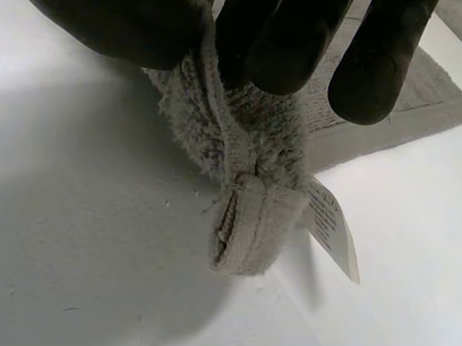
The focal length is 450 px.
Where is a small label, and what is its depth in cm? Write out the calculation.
Location: (333, 228)
Opposite edges: (316, 240), (347, 224)
Apparent span = √((347 - 316)² + (240 - 224)²) = 35 px
Physical span ≈ 1.3 cm
Depth = focal length × physical span / apparent span = 450 × 1.3 / 35 = 16.7 cm
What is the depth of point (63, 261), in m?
0.12
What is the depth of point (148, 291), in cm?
12.4
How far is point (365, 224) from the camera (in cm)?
20.3
